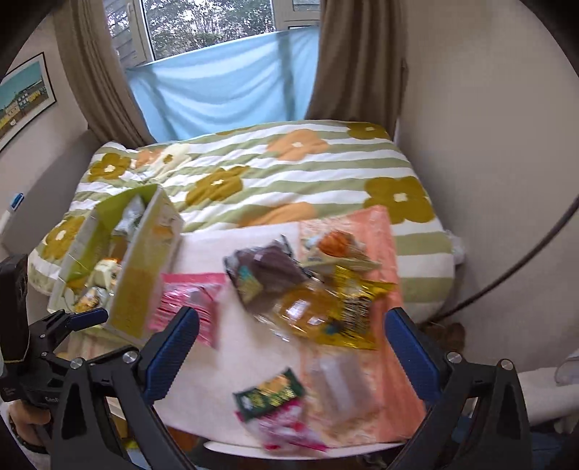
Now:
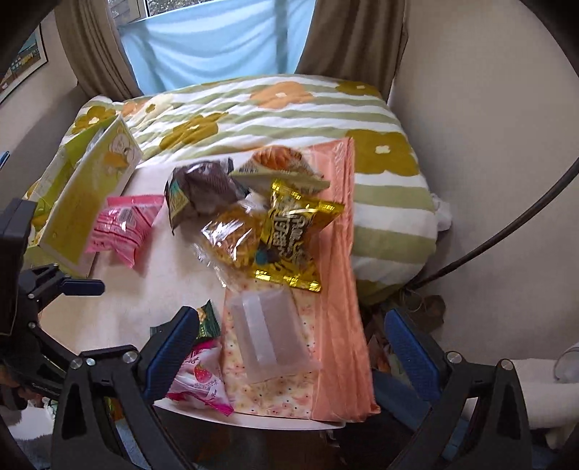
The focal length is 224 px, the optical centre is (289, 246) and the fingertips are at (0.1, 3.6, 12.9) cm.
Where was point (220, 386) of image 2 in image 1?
[313, 432]
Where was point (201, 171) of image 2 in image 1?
[269, 258]
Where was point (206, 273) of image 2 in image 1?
[279, 343]
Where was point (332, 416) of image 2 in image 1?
[397, 437]
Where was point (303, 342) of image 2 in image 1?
[369, 389]
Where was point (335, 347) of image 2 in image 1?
[396, 390]
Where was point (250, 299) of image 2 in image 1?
[329, 364]
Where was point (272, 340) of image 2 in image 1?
[350, 392]
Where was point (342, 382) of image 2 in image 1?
[404, 413]
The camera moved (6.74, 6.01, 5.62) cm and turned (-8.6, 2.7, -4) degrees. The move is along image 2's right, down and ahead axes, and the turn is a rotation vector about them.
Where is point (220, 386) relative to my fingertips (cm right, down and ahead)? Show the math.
Match in image 1: (313, 432)
Lens distortion: too large to triangulate
Depth by eye ~ 17.7 cm
Right of the camera ~ -6.6 cm
Down from the camera ~ 13.5 cm
Offset = (right, down, depth) - fingertips = (-6.6, 13.5, 17.7) - (0.1, 3.6, 12.9) = (-6.7, 9.9, 4.8) cm
Would the fingertips close on that exact spot? no
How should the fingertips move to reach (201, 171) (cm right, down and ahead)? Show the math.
Match in image 1: (269, 258)
Lens distortion: too large to triangulate
Depth by eye ~ 24.9 cm
Right of the camera ~ -10.9 cm
Down from the camera ~ -9.3 cm
Offset = (right, down, depth) - fingertips = (-10.9, -9.3, 24.9) - (0.1, 3.6, 12.9) = (-11.0, -12.9, 12.0) cm
Would the fingertips close on that exact spot? no
